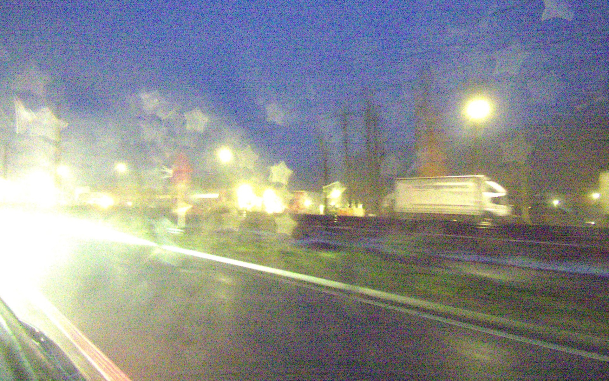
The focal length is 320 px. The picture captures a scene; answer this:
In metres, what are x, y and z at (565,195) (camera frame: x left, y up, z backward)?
(-24.72, -0.58, -29.46)

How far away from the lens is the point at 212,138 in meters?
11.2

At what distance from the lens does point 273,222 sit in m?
12.0

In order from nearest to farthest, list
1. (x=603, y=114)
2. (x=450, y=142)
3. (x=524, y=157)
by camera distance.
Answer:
1. (x=450, y=142)
2. (x=603, y=114)
3. (x=524, y=157)

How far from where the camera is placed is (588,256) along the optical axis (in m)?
6.26

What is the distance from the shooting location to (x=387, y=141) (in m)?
59.2

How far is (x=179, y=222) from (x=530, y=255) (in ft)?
50.0

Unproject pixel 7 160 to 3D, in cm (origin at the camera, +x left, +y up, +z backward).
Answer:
(5598, 537, -6059)

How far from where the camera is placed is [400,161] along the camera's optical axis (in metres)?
29.8

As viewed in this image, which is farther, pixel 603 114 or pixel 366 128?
pixel 366 128

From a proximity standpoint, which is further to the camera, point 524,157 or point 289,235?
point 524,157

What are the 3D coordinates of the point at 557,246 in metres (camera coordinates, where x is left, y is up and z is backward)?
(-5.67, -1.21, -6.97)

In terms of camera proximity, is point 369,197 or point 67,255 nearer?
point 67,255

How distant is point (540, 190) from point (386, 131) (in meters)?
26.6

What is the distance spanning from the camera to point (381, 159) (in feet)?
194

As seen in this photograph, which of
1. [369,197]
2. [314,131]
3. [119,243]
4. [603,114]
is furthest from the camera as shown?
[314,131]

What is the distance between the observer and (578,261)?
244 inches

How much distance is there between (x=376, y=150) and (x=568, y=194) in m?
28.9

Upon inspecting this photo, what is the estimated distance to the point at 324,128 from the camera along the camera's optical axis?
212ft

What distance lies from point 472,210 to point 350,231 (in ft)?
64.7

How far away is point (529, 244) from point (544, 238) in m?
1.49

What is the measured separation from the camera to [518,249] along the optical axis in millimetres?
7041

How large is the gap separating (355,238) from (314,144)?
185 ft
